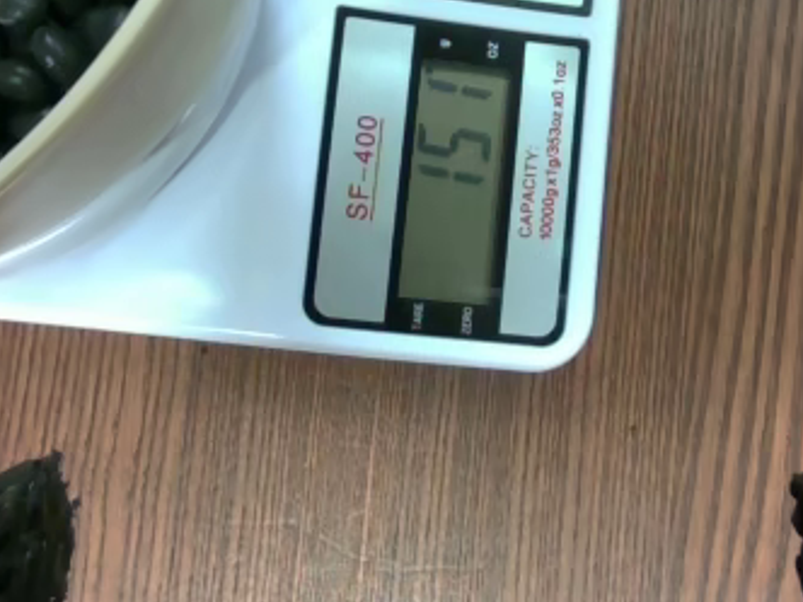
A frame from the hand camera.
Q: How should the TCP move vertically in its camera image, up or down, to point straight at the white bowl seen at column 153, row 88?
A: up
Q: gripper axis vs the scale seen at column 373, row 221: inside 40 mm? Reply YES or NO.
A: YES.
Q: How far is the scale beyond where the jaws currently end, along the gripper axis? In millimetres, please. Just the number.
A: 80
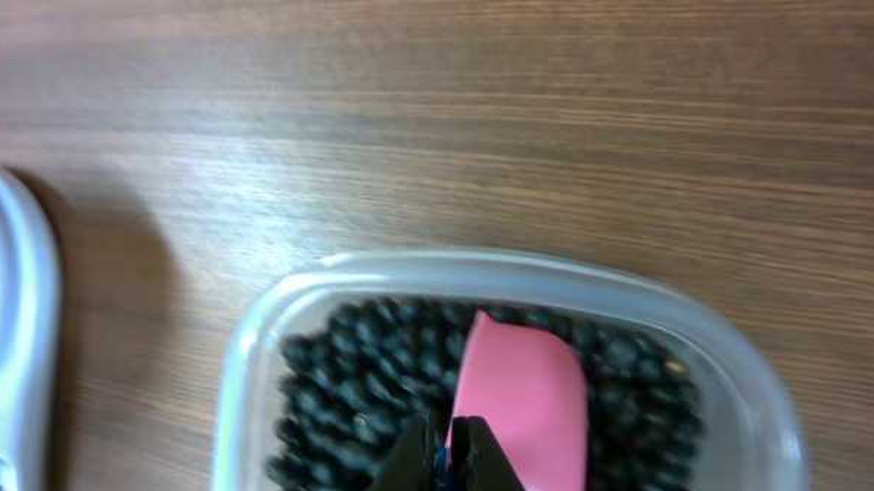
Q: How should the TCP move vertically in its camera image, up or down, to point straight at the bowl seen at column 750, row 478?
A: down
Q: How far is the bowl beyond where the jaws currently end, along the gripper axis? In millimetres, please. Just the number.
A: 53
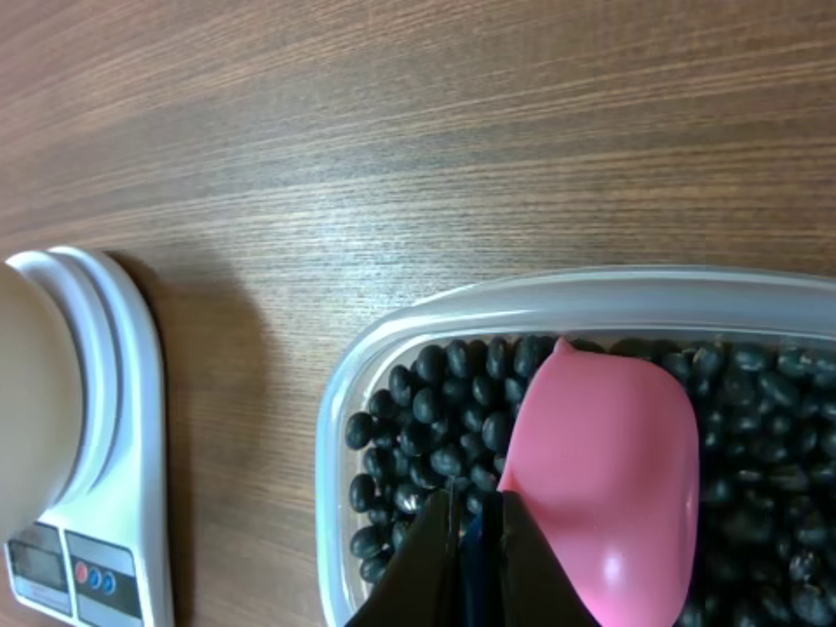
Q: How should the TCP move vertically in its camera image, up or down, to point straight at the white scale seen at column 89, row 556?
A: down
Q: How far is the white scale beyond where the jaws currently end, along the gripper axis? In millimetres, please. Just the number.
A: 151
